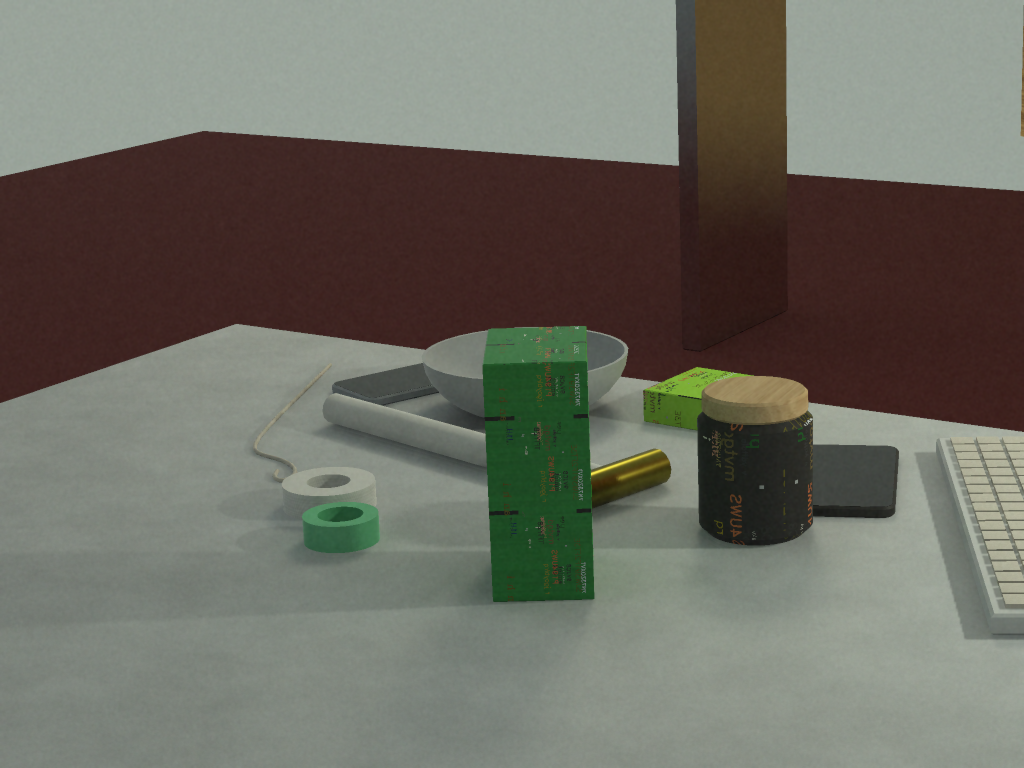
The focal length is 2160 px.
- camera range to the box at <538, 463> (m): 1.35
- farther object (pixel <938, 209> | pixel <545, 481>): pixel <938, 209>
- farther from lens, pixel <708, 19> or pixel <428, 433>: pixel <708, 19>
